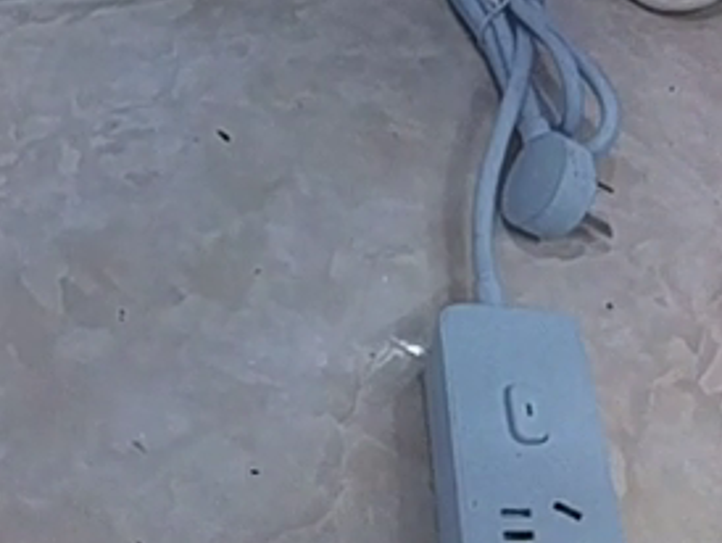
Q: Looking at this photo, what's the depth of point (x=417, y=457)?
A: around 26.7 centimetres
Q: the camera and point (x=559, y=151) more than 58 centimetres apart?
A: nope
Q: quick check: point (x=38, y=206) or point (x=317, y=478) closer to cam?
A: point (x=317, y=478)
